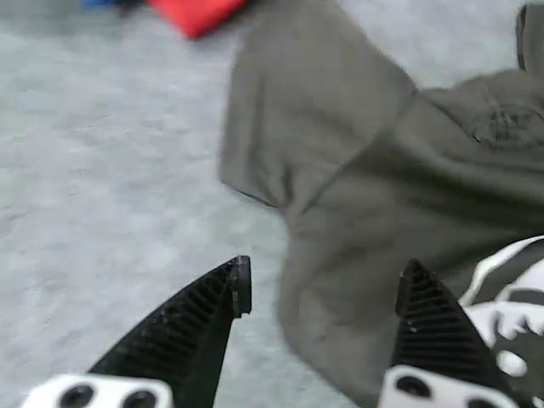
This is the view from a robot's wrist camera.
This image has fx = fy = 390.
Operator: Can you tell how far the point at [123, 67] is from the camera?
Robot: 8.0 inches.
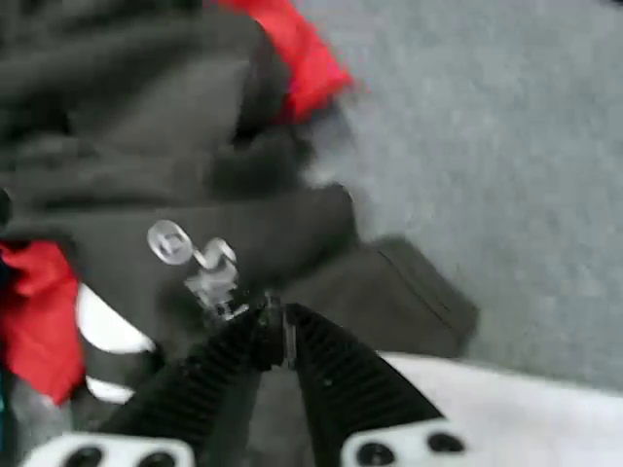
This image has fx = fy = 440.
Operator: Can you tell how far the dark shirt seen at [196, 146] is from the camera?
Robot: 6.9 inches.
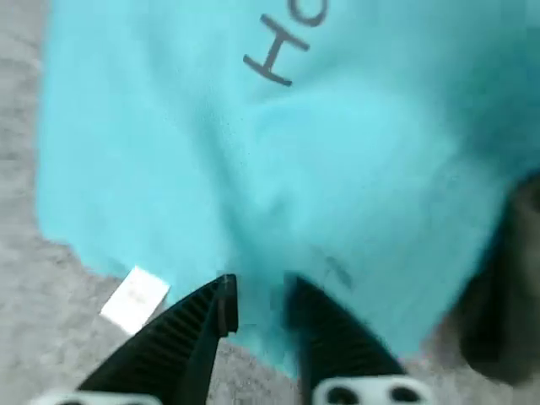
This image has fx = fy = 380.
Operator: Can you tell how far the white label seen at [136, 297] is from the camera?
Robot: 5.9 inches.
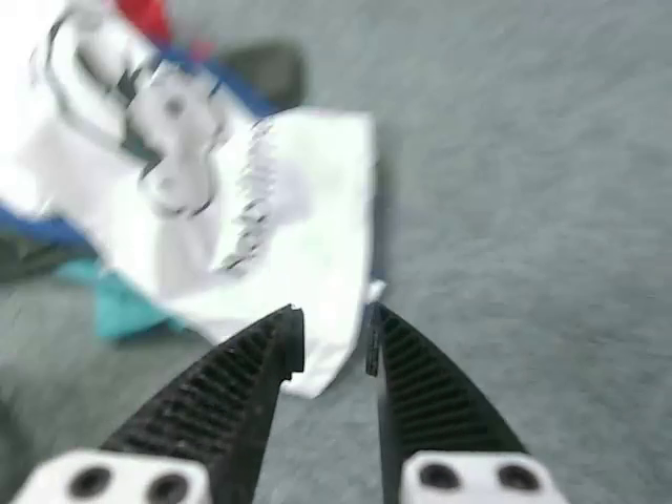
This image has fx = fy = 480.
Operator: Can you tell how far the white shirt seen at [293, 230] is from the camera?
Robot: 12.3 inches.
